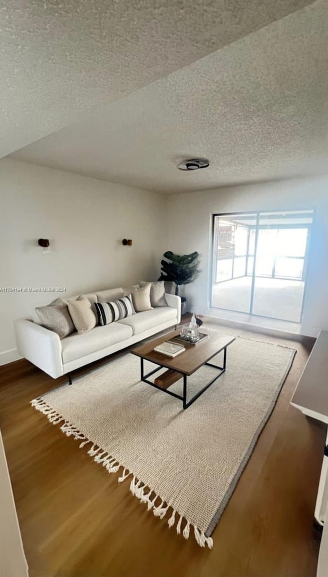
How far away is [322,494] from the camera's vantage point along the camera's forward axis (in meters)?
1.23

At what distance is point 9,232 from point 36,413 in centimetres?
209

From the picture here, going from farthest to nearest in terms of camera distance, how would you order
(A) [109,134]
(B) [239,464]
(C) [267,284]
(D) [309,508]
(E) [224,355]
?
(C) [267,284]
(E) [224,355]
(A) [109,134]
(B) [239,464]
(D) [309,508]

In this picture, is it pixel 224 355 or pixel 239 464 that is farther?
pixel 224 355

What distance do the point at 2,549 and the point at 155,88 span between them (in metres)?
2.33

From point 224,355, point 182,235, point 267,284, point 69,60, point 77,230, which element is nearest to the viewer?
point 69,60

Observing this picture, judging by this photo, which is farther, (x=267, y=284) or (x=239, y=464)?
(x=267, y=284)

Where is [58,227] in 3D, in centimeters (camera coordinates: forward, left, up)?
(335, 149, 86)

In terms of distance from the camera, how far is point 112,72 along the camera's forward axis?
1.02m

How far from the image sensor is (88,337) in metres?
2.74

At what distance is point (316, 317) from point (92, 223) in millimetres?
3879

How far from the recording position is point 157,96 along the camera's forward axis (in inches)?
60.5

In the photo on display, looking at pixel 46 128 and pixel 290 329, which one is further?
pixel 290 329

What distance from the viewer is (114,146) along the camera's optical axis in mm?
2393

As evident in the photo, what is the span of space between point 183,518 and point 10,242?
3149 mm

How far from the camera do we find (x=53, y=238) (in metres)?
3.31

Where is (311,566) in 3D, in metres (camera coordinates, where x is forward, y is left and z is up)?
(1.15, -0.72, -1.36)

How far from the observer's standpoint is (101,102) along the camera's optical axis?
1272mm

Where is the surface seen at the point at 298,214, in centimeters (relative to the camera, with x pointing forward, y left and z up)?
(414, -235, 130)

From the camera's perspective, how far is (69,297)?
3.52 metres

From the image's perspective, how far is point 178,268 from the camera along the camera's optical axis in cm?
467

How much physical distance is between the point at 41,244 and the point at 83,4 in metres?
2.81

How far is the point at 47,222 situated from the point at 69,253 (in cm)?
52
